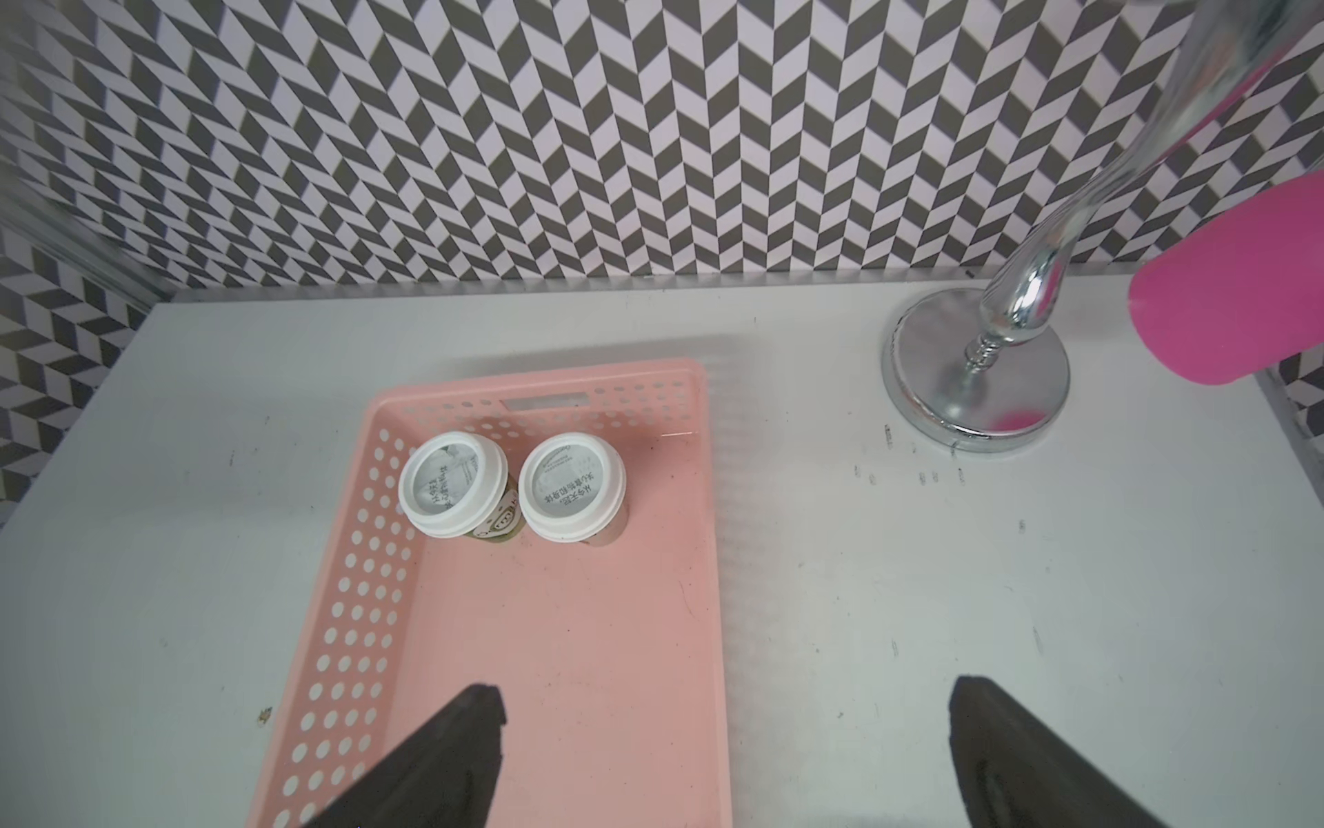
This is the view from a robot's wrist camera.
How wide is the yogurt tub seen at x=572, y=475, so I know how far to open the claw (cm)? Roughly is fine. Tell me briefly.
Just about 7 centimetres.
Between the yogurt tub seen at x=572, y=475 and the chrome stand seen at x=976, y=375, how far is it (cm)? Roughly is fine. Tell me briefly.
approx 34 centimetres
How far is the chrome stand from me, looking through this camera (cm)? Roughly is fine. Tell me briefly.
Around 39 centimetres.
